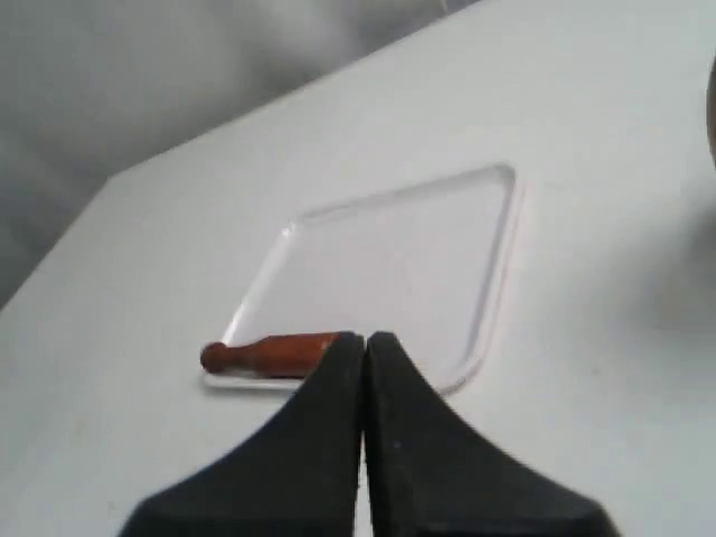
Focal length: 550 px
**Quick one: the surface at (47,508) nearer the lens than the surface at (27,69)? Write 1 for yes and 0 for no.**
1

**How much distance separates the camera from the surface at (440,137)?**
51.0cm

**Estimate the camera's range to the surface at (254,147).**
77.9cm

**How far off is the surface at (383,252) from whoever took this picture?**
44.2cm

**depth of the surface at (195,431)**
43.7cm

